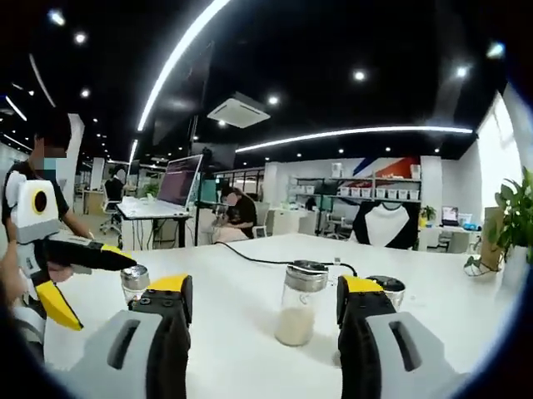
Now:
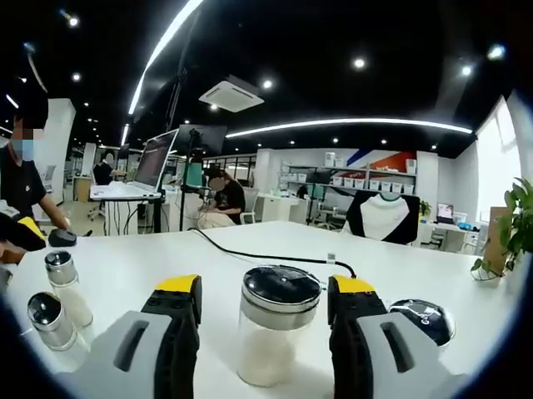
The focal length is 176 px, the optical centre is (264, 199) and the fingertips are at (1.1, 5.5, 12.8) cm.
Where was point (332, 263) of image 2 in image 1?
[338, 264]
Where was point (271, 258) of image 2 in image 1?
[287, 263]
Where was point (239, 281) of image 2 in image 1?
[265, 282]
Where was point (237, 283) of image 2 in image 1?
[264, 284]
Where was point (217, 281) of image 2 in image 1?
[250, 283]
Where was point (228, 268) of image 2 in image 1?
[256, 273]
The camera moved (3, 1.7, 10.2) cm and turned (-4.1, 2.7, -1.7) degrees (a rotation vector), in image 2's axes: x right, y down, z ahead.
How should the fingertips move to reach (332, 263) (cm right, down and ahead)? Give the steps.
Match in image 1: (338, 264)
Lens distortion: too large to triangulate
Estimated depth ≈ 29.9 cm
Right of the camera ≈ 12.9 cm
Down from the camera ≈ 12.1 cm
From the fingertips = (right, down, depth) - fingertips = (12.9, 12.1, 29.9) - (1.1, 5.5, 12.8) = (11.8, 6.6, 17.1) cm
Would closing now pinch that exact spot? no
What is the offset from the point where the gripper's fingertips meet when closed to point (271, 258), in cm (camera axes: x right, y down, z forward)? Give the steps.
Match in image 1: (287, 263)
Lens distortion: small
Corrected for the turn = (287, 263) rotated by (4.1, -2.7, 1.7) degrees = (277, 249)
Shift in y = 249 - 258 = -9 px, too small to triangulate
Estimated depth ≈ 38.5 cm
Right of the camera ≈ 1.5 cm
Down from the camera ≈ 13.4 cm
From the fingertips = (right, down, depth) - fingertips = (1.5, 13.4, 38.5) - (1.1, 5.5, 12.8) = (0.4, 7.9, 25.7) cm
Would closing now pinch that exact spot? no
